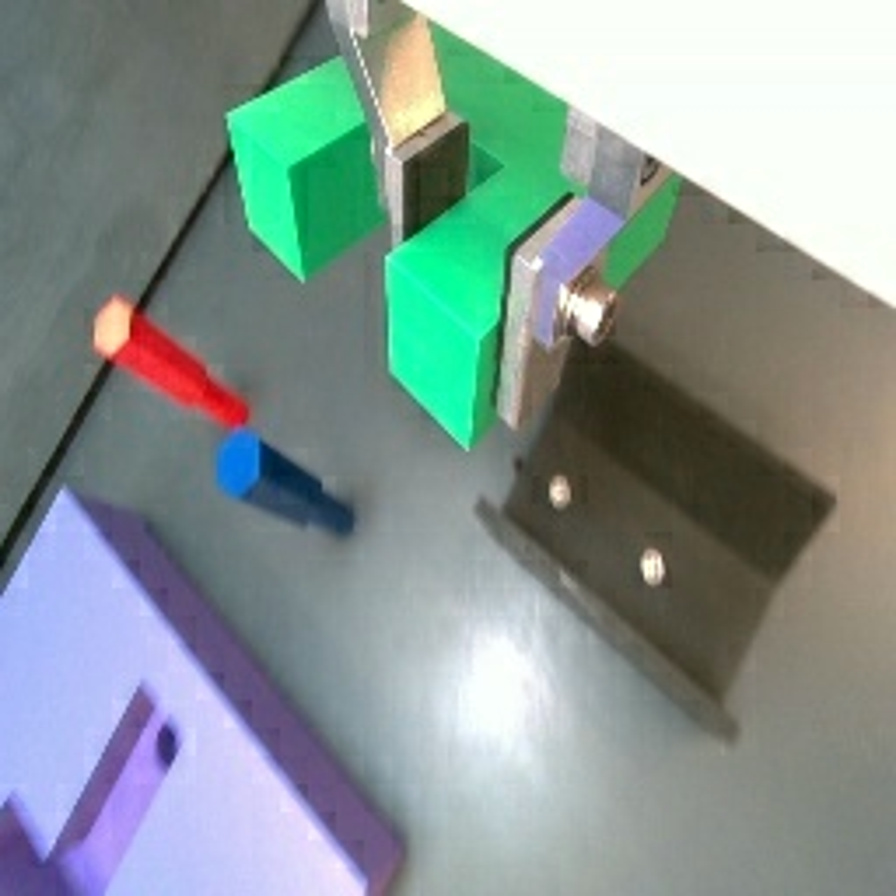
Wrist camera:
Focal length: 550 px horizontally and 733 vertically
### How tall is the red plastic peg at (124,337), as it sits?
10.0 cm

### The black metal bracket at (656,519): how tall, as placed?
5.0 cm

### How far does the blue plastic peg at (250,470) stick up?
10.0 cm

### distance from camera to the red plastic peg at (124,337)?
25.0 cm

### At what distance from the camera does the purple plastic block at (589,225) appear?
12.1 cm

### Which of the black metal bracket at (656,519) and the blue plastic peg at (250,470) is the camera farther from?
The black metal bracket

